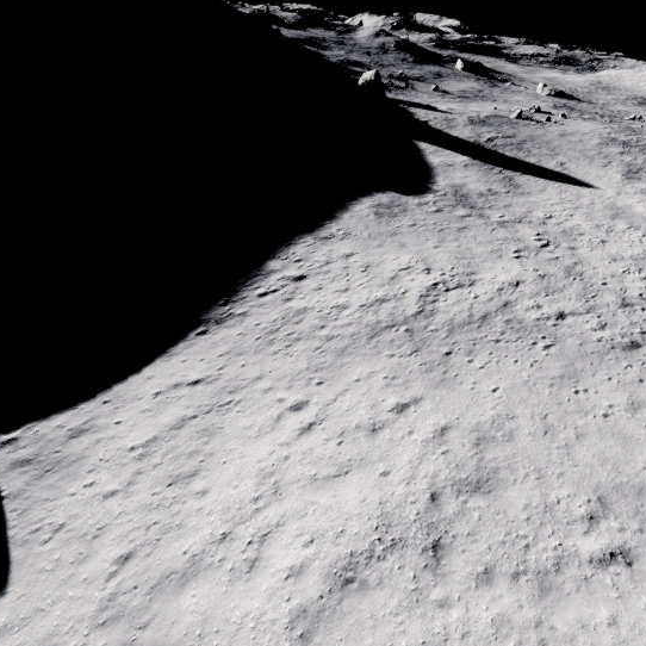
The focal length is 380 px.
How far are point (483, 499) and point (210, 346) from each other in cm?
1105

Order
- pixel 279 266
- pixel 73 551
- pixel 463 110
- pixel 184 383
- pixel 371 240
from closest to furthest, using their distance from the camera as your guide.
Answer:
pixel 73 551 < pixel 184 383 < pixel 279 266 < pixel 371 240 < pixel 463 110

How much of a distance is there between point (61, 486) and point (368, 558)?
8.46 metres

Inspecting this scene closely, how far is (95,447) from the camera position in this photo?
37.1ft

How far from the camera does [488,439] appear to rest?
1168 centimetres

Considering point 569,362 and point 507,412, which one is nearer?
point 507,412

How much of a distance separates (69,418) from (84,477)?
252 cm

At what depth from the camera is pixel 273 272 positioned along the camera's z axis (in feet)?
67.0

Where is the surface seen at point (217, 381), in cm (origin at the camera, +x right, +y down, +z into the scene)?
(-392, 220, 1393)

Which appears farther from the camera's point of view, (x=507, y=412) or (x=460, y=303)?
(x=460, y=303)

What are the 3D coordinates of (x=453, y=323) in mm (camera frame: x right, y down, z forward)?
(5637, 44, 16817)

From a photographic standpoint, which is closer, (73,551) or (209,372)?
(73,551)

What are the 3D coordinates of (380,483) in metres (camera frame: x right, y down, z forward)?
(1.58, 4.43, 10.50)

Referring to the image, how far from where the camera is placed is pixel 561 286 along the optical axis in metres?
19.8

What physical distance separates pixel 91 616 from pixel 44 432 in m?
6.05

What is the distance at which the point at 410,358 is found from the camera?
15.0 metres

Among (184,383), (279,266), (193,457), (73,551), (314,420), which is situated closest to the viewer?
(73,551)

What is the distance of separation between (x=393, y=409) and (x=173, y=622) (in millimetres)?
8199

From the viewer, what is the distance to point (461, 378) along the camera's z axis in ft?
45.8

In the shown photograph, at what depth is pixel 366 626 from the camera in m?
7.75

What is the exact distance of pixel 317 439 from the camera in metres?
11.8

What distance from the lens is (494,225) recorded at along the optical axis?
27224 mm

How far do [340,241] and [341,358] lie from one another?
10.6 metres
